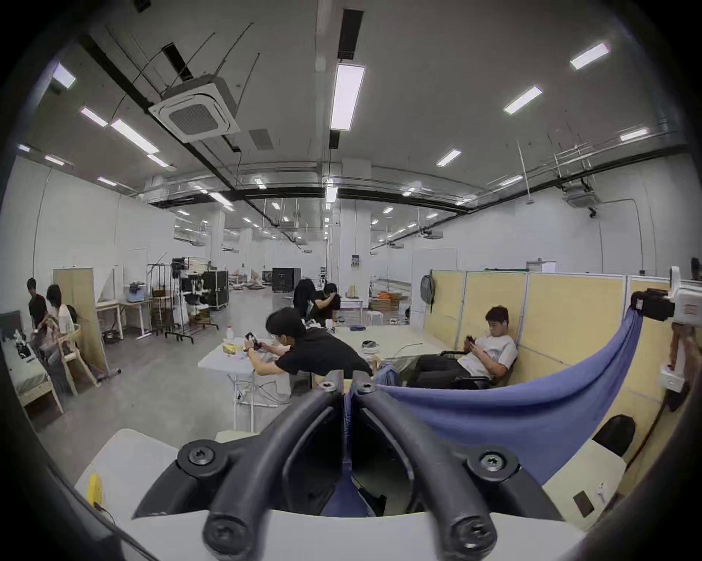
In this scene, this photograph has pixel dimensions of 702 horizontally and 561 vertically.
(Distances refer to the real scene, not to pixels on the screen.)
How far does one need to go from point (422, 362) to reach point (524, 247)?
7.902 meters

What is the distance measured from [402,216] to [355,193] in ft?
9.349

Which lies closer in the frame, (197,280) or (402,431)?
(402,431)

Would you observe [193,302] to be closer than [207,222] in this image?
Yes

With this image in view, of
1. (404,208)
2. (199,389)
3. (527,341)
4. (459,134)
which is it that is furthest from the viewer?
(404,208)

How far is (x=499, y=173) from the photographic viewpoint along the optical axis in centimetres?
584.3

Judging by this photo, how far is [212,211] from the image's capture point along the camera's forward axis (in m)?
6.069

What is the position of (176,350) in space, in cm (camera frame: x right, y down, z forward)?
(-290.7, 114.9, 252.0)

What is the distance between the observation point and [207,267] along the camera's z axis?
5725 millimetres

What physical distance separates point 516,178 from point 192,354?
10517mm

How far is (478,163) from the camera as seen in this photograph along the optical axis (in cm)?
565.6

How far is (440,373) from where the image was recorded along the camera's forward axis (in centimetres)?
148.0

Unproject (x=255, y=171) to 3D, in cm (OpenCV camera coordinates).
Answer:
(-297.6, -342.7, 546.4)

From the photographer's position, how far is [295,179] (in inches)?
227.41

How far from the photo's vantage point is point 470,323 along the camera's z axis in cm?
224.0

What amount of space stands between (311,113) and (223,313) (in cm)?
599.4

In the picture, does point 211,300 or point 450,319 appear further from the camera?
point 211,300

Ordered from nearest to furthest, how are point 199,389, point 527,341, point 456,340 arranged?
1. point 527,341
2. point 199,389
3. point 456,340

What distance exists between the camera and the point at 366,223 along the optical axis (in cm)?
667.5

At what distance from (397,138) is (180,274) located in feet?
23.669

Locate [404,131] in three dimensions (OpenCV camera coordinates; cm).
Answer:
(149.2, -419.9, 469.7)

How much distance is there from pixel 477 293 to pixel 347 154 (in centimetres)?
618.7

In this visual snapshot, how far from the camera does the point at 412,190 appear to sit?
6734mm
